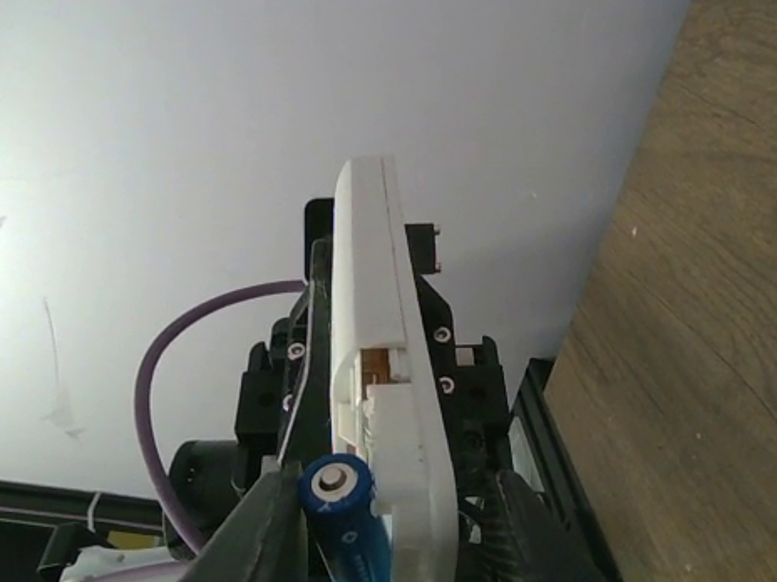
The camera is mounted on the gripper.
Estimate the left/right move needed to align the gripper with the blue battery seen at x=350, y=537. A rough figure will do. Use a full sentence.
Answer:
The side offset from the fingertips to the blue battery seen at x=350, y=537 works out to 1 cm left.
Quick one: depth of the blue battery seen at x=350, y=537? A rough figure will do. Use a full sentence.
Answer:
Looking through the camera, the blue battery seen at x=350, y=537 is about 9 cm away.
